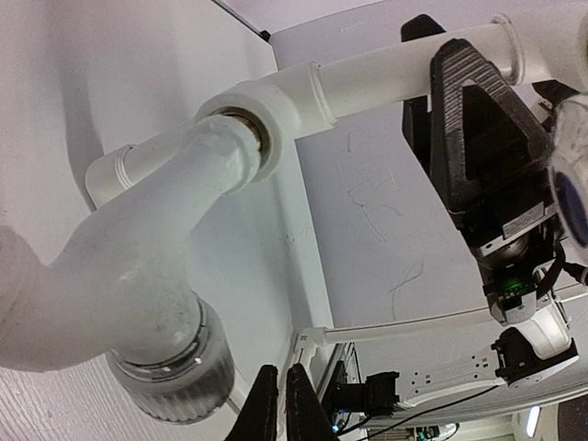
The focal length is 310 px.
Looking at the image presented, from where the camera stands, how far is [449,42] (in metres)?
0.089

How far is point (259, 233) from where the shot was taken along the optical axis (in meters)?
0.436

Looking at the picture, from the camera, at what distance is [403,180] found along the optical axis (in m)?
0.623

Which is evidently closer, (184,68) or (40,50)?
(40,50)

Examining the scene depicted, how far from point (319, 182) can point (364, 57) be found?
1.848 ft

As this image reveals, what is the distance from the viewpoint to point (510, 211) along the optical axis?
0.124 meters

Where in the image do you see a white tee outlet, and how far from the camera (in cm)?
[276,96], 12.0 cm

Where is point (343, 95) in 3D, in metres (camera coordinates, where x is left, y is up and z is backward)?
(-0.024, 0.050, -0.123)

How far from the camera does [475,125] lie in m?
0.124

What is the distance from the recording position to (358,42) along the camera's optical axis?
604mm

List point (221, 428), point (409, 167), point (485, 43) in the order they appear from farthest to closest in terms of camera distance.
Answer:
point (409, 167), point (221, 428), point (485, 43)

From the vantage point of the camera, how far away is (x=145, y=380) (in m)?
0.065

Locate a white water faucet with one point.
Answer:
(139, 266)

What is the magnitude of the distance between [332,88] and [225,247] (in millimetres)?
260

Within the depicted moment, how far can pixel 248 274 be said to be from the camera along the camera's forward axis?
387 millimetres

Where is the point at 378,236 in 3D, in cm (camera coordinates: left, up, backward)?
(-20.1, -4.8, -65.8)

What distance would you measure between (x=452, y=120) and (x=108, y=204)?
4.73 inches

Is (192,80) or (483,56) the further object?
(192,80)

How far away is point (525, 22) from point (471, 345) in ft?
2.486
